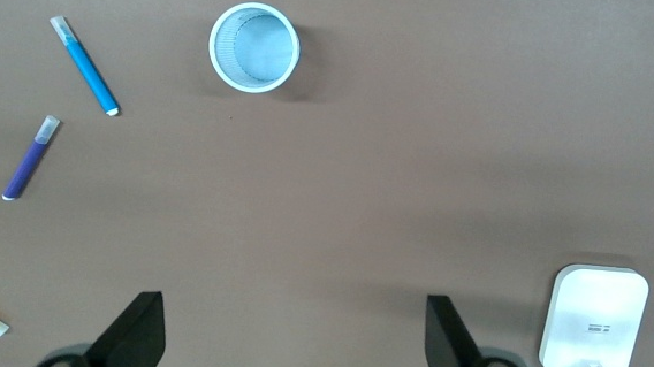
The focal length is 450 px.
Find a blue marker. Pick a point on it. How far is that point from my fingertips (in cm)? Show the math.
Where the fingertips would meet: pixel (300, 305), depth ≈ 16.4 cm
Blue marker: pixel (59, 23), depth ≈ 54.0 cm
Forward = object depth − fingertip depth = 54.0 − 16.4 = 37.6 cm
Right of the fingertips ≈ -32.0 cm
Down from the fingertips ≈ -20.6 cm
Straight-line distance = √(forward² + right² + down²) = √(37.6² + (-32.0)² + (-20.6)²) = 53.5 cm
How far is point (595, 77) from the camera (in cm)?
54.5
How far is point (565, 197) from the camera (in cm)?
57.7
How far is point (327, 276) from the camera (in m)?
0.608
